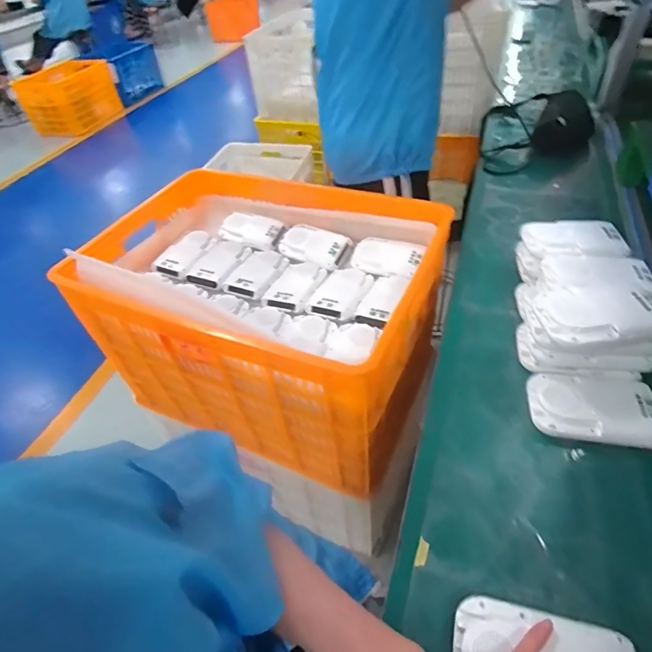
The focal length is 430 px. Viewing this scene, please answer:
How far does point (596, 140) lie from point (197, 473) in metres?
1.262

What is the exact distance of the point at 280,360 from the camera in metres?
0.636

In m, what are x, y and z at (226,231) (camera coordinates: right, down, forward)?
(-0.236, -0.224, 1.031)

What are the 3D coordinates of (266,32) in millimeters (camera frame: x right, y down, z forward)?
(-294, -1443, 2139)

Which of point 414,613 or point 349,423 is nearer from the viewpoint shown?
point 414,613

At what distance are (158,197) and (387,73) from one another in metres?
0.549

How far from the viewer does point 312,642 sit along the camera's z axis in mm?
362

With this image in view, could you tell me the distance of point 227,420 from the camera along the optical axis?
0.939 meters

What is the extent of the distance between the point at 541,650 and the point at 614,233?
23.98 inches

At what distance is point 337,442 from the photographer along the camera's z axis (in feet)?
2.442

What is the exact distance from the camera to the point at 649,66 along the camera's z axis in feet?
3.816

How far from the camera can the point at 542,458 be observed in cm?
54.1

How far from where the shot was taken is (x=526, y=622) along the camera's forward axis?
1.320ft

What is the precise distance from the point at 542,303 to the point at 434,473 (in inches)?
10.61

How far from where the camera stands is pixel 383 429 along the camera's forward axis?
2.888 ft

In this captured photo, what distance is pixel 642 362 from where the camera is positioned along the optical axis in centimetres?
58.3

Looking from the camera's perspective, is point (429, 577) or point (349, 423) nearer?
point (429, 577)

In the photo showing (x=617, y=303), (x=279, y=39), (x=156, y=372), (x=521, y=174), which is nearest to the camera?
(x=617, y=303)

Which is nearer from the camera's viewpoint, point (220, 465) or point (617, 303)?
point (220, 465)

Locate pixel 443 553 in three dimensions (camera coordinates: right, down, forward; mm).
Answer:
(126, 244, 465)

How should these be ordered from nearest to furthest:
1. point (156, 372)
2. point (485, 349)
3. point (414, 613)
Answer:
point (414, 613), point (485, 349), point (156, 372)

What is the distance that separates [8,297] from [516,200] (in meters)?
2.164

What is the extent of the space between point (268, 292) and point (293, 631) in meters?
0.607
